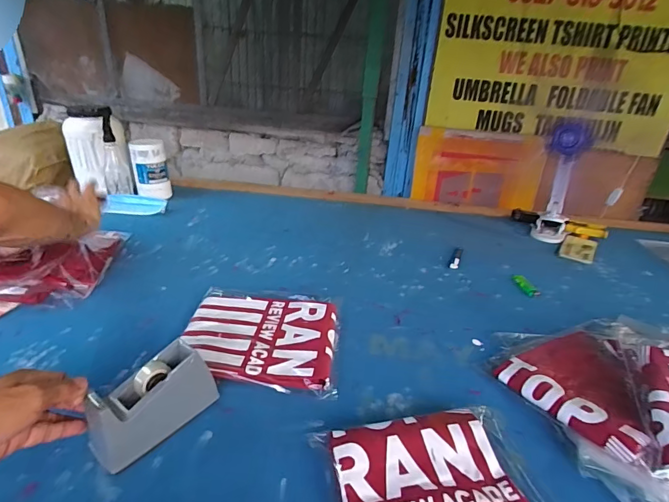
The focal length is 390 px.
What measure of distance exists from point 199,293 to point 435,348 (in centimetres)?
44.5

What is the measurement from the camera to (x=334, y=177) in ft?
5.030

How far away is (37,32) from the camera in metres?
1.484

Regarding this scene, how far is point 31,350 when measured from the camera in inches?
23.22

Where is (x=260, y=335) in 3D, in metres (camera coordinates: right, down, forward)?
(-0.117, 0.134, 0.623)

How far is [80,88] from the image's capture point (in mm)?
1591

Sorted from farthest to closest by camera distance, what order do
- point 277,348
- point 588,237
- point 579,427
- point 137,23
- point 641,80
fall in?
point 137,23, point 641,80, point 588,237, point 277,348, point 579,427

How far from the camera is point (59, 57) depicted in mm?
1542

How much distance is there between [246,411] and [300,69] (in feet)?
4.294

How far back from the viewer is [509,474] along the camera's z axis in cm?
43.6

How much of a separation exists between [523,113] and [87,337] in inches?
54.30

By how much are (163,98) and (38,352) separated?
1232mm

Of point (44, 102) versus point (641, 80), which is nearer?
point (641, 80)

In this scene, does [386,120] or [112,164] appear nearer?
[112,164]

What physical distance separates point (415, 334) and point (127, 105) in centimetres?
147.2

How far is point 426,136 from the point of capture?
138.9 centimetres

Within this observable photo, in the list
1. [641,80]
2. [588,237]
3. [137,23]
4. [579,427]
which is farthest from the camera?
[137,23]

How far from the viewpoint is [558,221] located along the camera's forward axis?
1098mm

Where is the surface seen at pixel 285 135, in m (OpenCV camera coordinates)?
(-0.190, -0.444, 1.515)

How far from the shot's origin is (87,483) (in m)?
0.417

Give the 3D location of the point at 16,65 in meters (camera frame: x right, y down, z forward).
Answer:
(-1.231, -0.716, 1.522)

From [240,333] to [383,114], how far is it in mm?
1100

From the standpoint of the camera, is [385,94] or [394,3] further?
[385,94]
